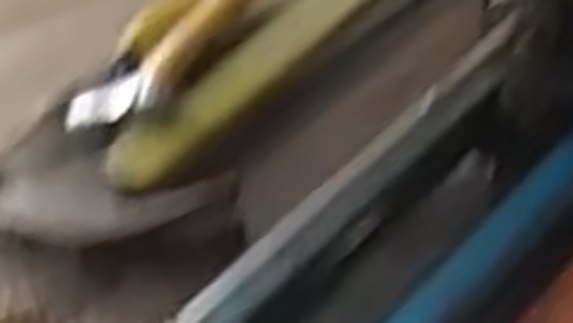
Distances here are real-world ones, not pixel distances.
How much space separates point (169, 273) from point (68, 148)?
4.45 inches

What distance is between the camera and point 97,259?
2.061 feet

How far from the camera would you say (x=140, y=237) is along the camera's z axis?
2.062 ft

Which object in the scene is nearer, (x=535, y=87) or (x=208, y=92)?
(x=535, y=87)

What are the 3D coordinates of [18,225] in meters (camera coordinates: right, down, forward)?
(-0.118, 0.028, 0.641)

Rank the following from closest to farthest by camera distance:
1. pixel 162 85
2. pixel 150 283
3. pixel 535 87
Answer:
pixel 535 87 → pixel 150 283 → pixel 162 85

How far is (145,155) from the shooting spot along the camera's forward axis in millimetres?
664

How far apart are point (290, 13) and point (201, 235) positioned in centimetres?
17.7

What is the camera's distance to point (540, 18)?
52.9cm

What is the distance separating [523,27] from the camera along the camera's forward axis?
53.4 centimetres

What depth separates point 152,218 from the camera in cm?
63.2

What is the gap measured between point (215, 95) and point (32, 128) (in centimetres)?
9.0

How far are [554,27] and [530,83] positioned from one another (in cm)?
3.0

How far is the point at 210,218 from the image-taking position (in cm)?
63.3

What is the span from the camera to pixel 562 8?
52.6cm

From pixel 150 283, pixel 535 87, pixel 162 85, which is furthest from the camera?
pixel 162 85

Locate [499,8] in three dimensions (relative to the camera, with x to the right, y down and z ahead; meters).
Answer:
(0.081, -0.059, 0.534)

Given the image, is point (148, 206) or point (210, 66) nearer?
point (148, 206)

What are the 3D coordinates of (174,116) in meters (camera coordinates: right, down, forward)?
(-0.053, -0.021, 0.686)

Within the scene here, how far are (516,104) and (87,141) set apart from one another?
23.3 cm

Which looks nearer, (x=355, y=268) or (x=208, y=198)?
(x=355, y=268)

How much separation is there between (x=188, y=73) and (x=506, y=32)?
21.9 centimetres

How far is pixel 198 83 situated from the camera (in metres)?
0.716
